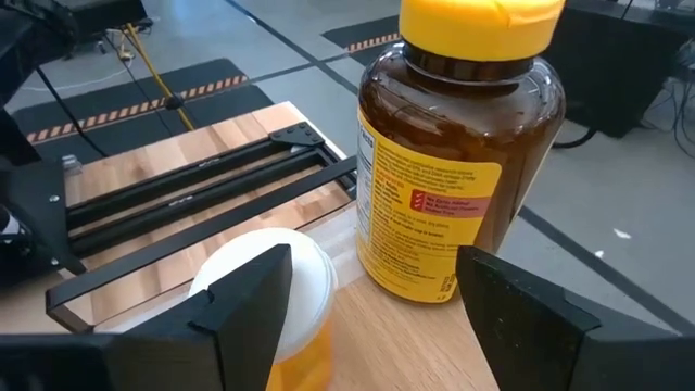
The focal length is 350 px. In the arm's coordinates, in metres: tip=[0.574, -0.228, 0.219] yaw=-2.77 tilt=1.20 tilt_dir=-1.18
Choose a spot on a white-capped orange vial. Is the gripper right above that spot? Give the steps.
White-capped orange vial: at (308, 299)
Spot straight below the gripper: (375, 359)
Gap right in the image ≈ -0.021 m
Gap up in the image ≈ -0.012 m (measured in the arm's xy plane; from this camera angle, the point appears above the landing spot)
Image right, in the arm's axes = (cos(yaw), sin(yaw)) = (cos(-2.77), sin(-2.77)) = (-0.932, -0.363)
Image up, in the arm's axes = (-sin(yaw), cos(yaw)) = (0.363, -0.932)
Move = gap right × image right + gap up × image up = -0.021 × (-0.932, -0.363) + (-0.012) × (0.363, -0.932) = (0.015, 0.019) m
New position = tip + move = (0.574, -0.228) + (0.015, 0.019) = (0.589, -0.209) m
Length of the move = √(0.015² + 0.019²) = 0.024 m
Lined up (within 0.02 m)? 0.024 ≥ 0.02, so no
